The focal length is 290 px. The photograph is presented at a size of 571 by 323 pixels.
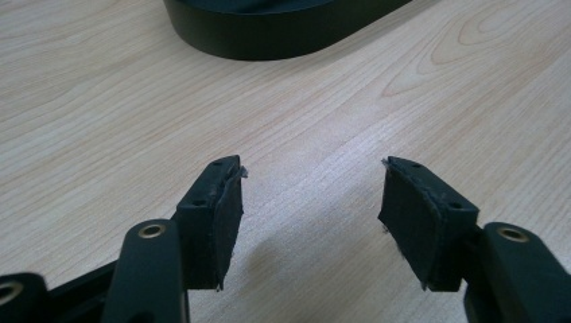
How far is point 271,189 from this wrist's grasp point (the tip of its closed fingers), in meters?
0.03

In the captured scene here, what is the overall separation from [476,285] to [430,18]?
20.5 cm

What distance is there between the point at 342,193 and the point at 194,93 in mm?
105

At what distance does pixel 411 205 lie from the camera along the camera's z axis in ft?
0.27

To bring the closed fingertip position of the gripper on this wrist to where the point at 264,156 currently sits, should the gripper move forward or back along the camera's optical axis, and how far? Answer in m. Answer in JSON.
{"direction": "forward", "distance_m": 0.032}

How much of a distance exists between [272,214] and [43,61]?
19.6 cm

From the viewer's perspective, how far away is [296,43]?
0.592 feet

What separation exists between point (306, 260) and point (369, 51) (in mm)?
141

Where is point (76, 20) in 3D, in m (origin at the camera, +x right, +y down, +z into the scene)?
(-0.162, -0.109, 0.225)

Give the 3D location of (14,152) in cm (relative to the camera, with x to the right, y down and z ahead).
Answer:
(-14.1, -0.4, 15.1)

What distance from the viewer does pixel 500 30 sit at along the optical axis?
0.20 m

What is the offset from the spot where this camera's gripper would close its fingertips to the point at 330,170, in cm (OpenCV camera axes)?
(1.1, -0.2, 2.5)

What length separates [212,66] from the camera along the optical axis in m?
0.19

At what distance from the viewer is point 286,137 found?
150 mm

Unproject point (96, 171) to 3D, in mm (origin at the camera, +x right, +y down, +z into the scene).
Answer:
(-92, 5, 143)

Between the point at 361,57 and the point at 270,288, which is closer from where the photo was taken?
the point at 270,288

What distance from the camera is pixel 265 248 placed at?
117 millimetres

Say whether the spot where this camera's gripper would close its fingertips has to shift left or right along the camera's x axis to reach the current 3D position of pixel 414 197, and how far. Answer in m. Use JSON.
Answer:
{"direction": "right", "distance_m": 0.025}

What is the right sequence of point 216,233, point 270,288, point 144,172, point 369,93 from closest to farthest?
point 216,233, point 270,288, point 144,172, point 369,93

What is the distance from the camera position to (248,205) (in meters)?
0.13

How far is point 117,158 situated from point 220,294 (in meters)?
0.09

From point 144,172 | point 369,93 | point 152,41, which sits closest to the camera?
point 144,172

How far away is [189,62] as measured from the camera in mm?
190

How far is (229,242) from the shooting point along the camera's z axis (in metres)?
0.08

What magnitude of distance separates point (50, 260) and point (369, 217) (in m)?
0.13

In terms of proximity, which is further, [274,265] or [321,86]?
[321,86]
